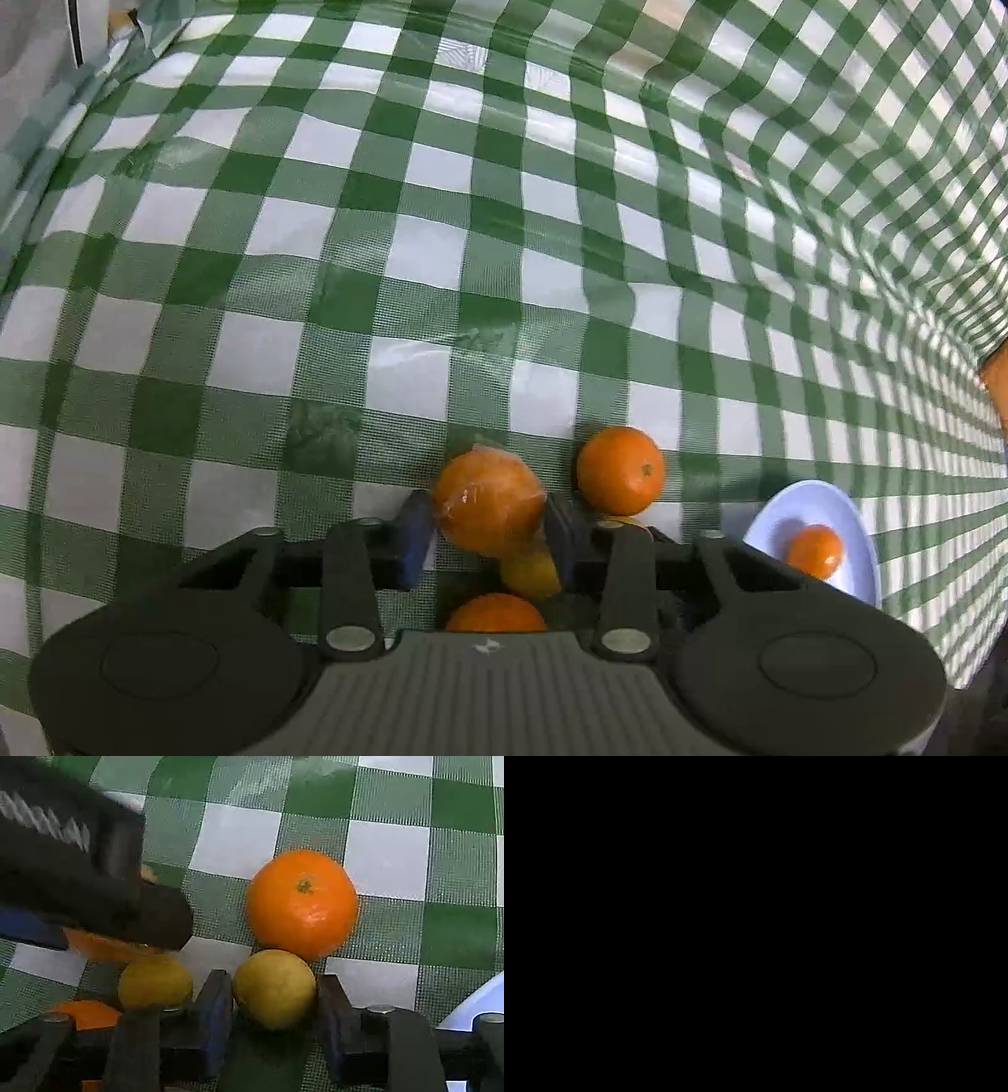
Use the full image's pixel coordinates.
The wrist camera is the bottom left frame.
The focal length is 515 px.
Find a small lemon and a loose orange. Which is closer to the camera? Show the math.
Small lemon: pixel (276, 987), depth ~ 13.3 cm
Loose orange: pixel (301, 902), depth ~ 16.4 cm
Depths: 13.3 < 16.4
Answer: small lemon
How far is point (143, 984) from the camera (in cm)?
15.6
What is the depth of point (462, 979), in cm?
16.5
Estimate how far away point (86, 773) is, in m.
0.231
